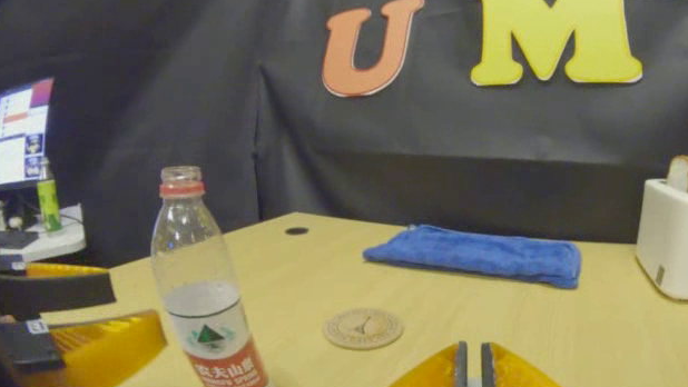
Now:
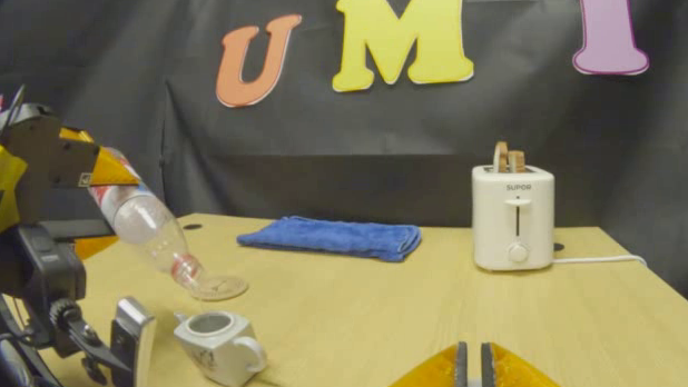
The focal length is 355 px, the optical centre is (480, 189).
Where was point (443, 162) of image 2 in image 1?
[606, 172]
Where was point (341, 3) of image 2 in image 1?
out of view
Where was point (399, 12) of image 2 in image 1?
[549, 0]
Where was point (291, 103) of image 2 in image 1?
[417, 96]
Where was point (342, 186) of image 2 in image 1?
[484, 192]
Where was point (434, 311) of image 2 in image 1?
[651, 357]
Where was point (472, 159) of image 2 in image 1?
[643, 171]
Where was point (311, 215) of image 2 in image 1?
[442, 223]
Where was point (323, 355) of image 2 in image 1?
out of view
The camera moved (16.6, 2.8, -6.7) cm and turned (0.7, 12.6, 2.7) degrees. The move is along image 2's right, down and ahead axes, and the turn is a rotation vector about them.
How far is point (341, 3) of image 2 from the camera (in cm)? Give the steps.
In image 1: out of view, so can't triangulate
Depth by eye: about 73.0 cm
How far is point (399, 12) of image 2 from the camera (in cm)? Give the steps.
In image 1: (549, 0)
Lens distortion: too large to triangulate
Depth by eye: about 70.7 cm
